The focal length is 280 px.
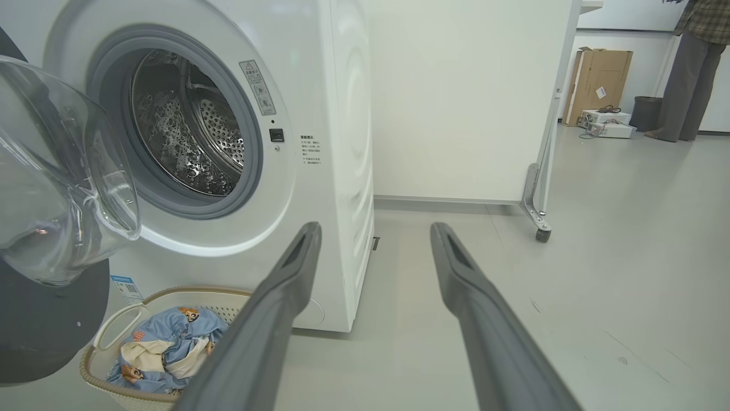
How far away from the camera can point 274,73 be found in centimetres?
38.6

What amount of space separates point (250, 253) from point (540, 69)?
3.206 feet

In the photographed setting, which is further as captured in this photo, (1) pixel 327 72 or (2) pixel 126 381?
(2) pixel 126 381

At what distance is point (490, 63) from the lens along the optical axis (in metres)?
0.842

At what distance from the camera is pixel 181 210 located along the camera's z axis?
538mm

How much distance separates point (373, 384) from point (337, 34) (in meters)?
0.619

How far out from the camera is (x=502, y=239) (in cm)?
97.9

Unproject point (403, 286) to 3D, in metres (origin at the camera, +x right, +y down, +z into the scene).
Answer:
(0.113, 0.164, 0.794)

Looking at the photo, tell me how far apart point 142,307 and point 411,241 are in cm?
76.9

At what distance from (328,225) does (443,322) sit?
0.392 meters

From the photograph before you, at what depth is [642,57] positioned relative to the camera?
6.960ft

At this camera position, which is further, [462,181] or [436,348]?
[462,181]

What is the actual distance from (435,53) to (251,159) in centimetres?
70.3

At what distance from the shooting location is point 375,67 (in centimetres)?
89.4

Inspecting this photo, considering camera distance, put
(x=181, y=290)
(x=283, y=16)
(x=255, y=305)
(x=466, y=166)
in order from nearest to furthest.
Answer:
1. (x=255, y=305)
2. (x=283, y=16)
3. (x=181, y=290)
4. (x=466, y=166)

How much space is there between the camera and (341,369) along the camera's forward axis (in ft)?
1.902

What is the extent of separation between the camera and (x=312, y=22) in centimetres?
34.8

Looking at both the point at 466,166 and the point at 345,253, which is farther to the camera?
the point at 466,166

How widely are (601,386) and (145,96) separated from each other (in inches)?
42.19

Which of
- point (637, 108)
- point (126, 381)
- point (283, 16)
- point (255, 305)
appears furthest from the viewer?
point (637, 108)

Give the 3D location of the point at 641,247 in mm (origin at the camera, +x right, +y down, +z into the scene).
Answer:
(924, 61, 886)

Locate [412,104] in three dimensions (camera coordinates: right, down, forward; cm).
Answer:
(16.5, -42.0, 93.6)

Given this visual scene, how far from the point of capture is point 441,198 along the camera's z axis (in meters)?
1.098
